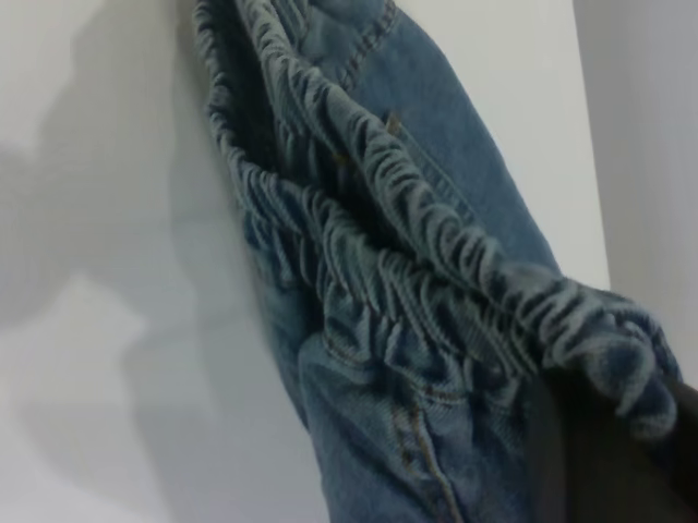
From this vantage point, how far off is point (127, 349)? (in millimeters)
253 millimeters.
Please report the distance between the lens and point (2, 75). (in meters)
Roughly 0.21 meters.
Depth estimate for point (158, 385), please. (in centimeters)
27 centimeters from the camera.
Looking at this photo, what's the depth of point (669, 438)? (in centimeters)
I'd say 10 centimeters.
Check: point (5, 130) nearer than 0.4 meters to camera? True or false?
True.
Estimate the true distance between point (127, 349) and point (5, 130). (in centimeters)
About 9 centimeters, straight-line.
